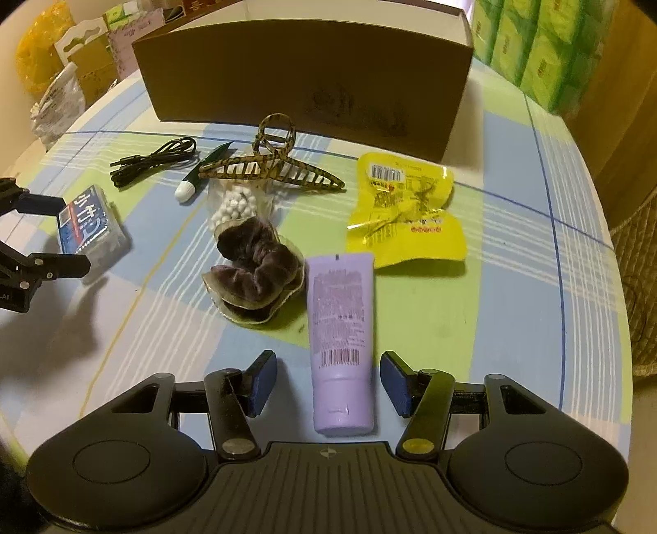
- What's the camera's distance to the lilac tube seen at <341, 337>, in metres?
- 0.144 m.
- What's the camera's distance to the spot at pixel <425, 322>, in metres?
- 0.183 m.
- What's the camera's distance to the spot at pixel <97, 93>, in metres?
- 0.794 m.
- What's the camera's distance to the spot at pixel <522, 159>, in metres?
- 0.268 m.
